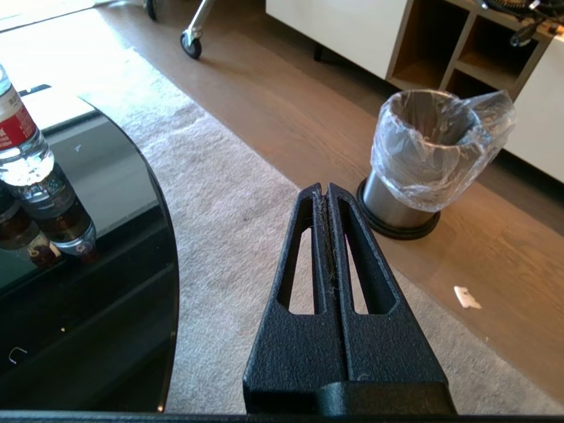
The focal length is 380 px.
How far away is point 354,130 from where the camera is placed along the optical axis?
4.102ft

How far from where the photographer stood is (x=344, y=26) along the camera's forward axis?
125.7 cm

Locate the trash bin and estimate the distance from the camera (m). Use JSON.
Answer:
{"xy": [432, 153], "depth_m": 0.749}

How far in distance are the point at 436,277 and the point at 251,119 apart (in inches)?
29.21

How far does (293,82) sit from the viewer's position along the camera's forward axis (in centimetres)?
140.5

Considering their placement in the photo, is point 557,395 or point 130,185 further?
point 557,395

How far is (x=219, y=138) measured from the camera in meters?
1.18

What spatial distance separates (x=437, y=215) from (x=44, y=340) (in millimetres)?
910

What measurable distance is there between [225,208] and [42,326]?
2.199 feet

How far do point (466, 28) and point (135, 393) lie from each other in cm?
107.1

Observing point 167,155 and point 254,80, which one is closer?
point 167,155

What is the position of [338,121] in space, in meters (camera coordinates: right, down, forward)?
(0.185, -0.296, 1.276)

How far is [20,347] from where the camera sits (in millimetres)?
336

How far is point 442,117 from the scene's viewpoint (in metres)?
0.87

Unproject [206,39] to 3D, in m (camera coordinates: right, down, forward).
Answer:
(-0.308, -0.698, 1.566)

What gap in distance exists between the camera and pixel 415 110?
0.88 meters

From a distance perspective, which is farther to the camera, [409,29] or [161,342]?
[409,29]

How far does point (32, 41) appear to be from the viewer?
148.9cm
